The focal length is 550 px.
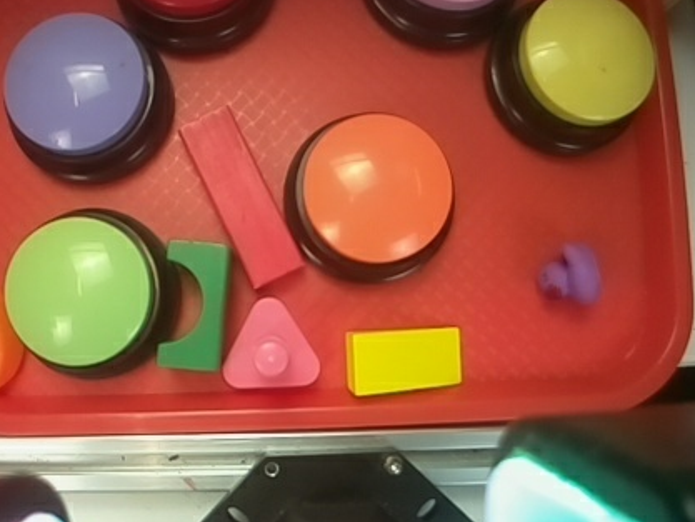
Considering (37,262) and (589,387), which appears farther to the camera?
(589,387)

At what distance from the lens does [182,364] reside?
0.259 metres

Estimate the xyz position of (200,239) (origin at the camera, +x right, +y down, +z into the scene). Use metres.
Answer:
(-0.078, -0.012, 0.291)

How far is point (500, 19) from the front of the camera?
1.026 ft

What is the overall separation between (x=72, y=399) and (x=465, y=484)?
0.214 meters

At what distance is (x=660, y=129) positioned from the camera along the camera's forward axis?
311mm

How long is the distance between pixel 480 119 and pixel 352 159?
0.089 metres

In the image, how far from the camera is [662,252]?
30.9cm

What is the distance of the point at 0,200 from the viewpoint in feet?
0.940

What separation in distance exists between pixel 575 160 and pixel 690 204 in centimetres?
7.2

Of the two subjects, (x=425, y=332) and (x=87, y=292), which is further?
(x=425, y=332)

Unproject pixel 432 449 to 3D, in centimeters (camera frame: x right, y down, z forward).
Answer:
(4.5, 9.8, 28.7)

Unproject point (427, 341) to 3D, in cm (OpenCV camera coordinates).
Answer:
(4.2, 4.1, 28.9)

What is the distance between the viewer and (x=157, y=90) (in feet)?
0.915

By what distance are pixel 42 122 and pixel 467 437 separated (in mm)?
271

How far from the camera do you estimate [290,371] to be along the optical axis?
27.8 centimetres

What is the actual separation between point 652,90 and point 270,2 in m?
0.215

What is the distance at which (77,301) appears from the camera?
9.87 inches

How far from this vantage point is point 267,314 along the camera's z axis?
0.279 m

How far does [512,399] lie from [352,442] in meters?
0.086
